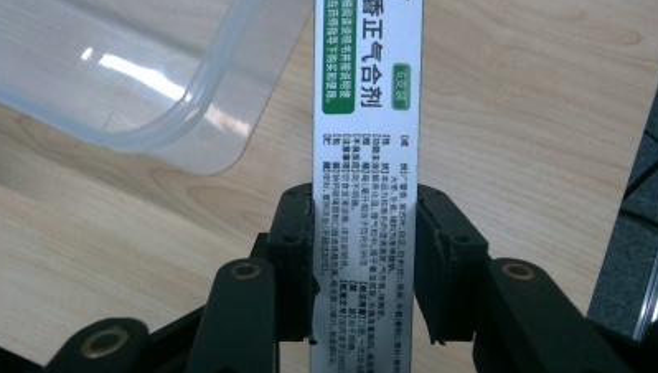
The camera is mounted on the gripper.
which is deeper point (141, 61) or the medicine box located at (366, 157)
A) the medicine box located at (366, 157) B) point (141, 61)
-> B
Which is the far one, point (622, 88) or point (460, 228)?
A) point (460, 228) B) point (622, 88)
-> B
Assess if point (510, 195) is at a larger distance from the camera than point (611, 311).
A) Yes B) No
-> B
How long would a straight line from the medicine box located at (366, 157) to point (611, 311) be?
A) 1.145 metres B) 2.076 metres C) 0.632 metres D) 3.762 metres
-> A
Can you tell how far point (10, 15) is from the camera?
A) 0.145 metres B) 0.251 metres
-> B
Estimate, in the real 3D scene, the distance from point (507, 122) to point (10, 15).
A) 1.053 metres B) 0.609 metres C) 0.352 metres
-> C
